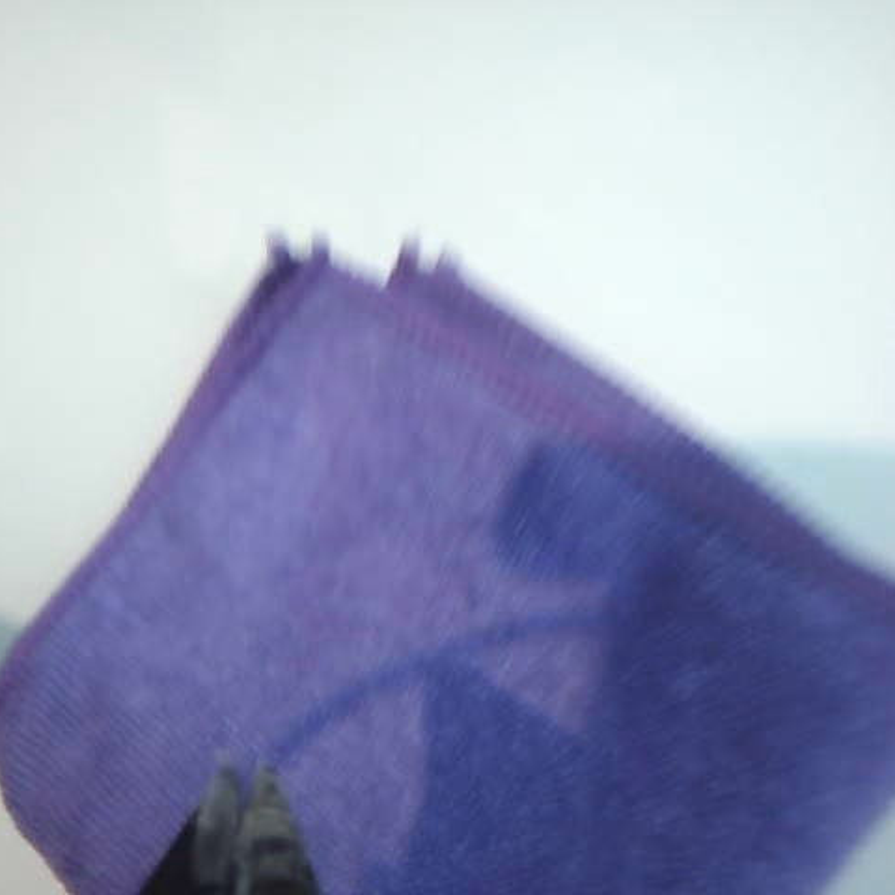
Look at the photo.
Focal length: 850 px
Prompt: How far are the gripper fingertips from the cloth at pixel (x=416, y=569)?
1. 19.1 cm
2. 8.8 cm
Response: 2

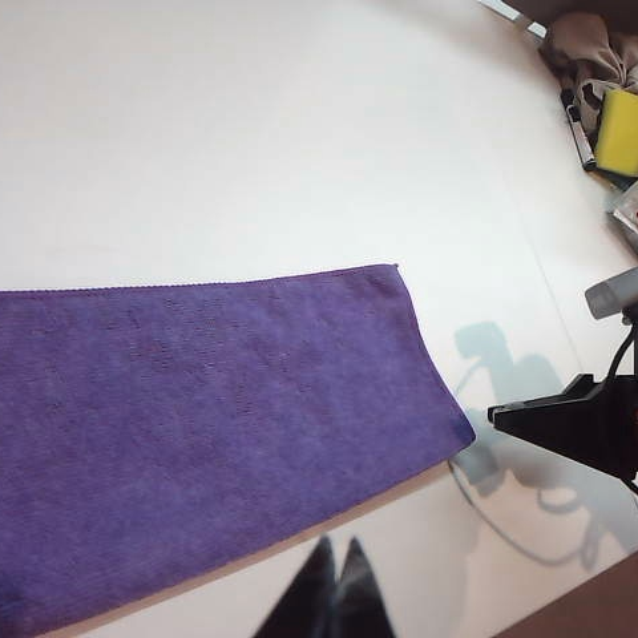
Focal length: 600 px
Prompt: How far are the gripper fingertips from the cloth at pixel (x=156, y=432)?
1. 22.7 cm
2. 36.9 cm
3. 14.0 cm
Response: 1

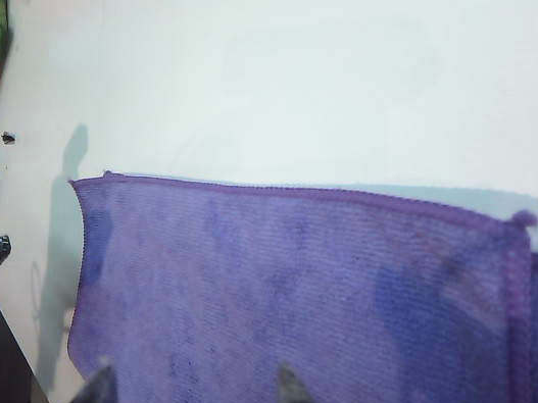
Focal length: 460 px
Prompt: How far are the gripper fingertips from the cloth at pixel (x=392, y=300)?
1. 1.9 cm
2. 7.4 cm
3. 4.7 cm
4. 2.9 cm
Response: 2

